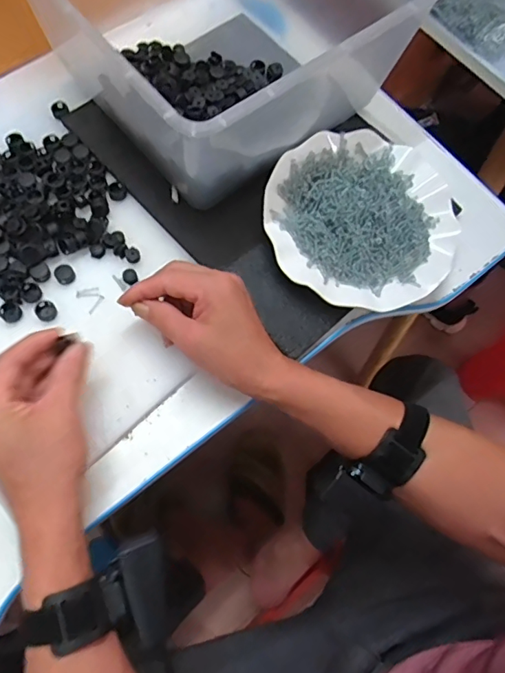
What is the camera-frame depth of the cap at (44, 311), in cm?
43.2
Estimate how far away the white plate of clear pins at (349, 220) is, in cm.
46.4
